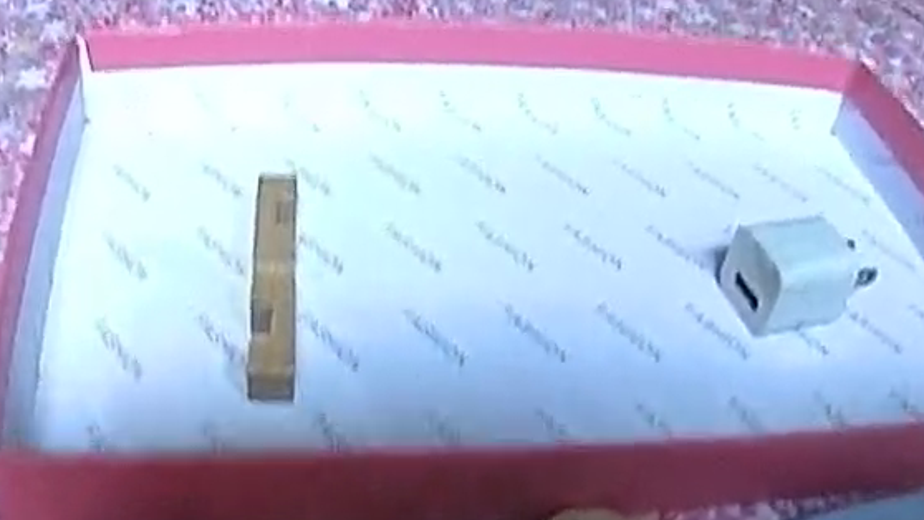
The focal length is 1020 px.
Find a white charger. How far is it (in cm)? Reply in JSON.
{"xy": [784, 274], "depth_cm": 25.8}
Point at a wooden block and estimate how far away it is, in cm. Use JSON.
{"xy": [277, 199], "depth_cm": 27.3}
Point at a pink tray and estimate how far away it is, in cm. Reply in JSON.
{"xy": [158, 491], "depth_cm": 19.7}
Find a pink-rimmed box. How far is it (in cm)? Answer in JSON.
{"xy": [479, 169], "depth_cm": 31.2}
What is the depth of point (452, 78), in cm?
32.9
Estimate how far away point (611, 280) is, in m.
0.284
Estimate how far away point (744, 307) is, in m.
0.278
